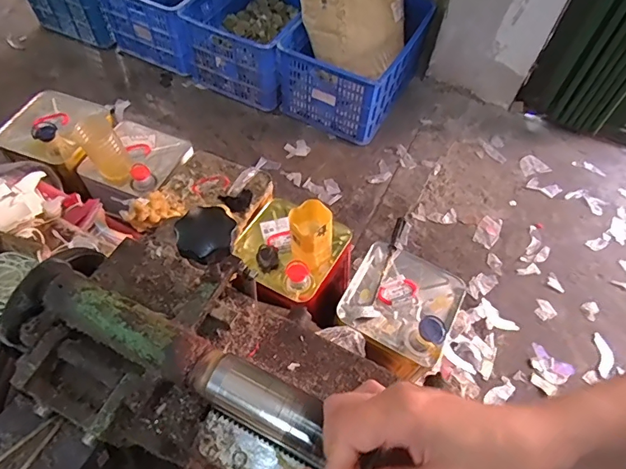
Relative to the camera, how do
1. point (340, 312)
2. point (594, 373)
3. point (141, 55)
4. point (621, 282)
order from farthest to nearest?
1. point (141, 55)
2. point (621, 282)
3. point (594, 373)
4. point (340, 312)

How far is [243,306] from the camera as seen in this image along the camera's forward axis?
0.382m

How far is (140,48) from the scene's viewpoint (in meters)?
1.923

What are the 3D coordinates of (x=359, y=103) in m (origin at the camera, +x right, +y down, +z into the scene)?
(0.167, -0.475, 1.607)

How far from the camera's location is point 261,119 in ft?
5.957

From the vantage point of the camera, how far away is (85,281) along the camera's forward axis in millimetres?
345

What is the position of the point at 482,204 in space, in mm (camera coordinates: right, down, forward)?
(630, -111, 1653)

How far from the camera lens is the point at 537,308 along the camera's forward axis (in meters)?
1.447

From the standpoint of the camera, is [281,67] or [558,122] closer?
[281,67]

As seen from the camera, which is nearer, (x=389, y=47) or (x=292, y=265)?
(x=292, y=265)

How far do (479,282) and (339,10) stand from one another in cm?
103.7

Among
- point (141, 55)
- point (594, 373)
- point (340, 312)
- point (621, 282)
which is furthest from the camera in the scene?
point (141, 55)

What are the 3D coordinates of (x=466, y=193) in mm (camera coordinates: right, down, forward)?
(578, -155, 1679)

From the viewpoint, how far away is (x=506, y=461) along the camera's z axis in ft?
0.689

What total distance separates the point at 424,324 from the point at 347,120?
3.334 ft

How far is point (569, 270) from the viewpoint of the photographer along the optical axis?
1547 millimetres

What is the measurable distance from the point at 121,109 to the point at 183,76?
0.973 feet

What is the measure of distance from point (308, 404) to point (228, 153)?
151.6 cm

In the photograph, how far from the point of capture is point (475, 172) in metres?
1.743

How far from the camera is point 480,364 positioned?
4.305ft

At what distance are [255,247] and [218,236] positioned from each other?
0.810m

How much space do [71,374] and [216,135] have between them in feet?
4.931
